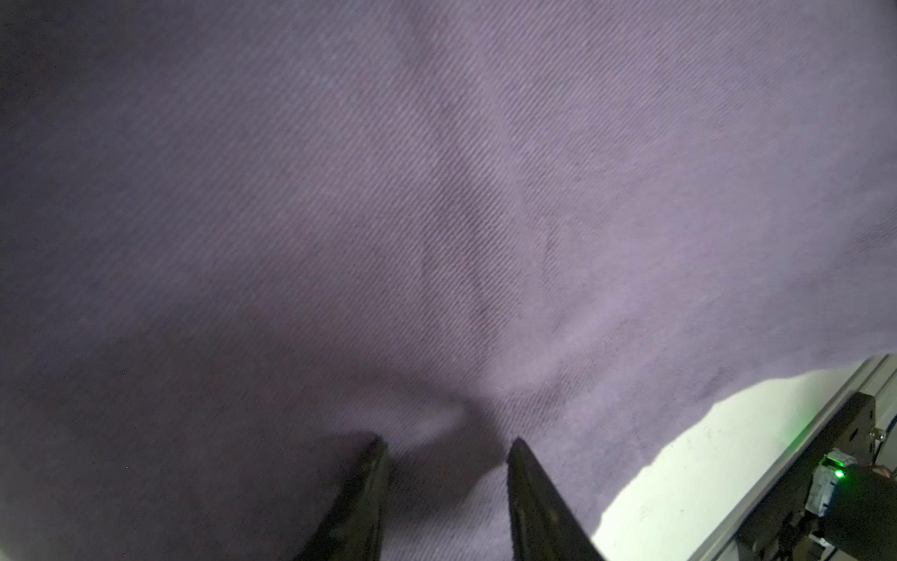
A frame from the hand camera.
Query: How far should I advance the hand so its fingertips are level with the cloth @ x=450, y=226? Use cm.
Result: roughly 1.3 cm
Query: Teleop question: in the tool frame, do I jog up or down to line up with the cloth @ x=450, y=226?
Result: up
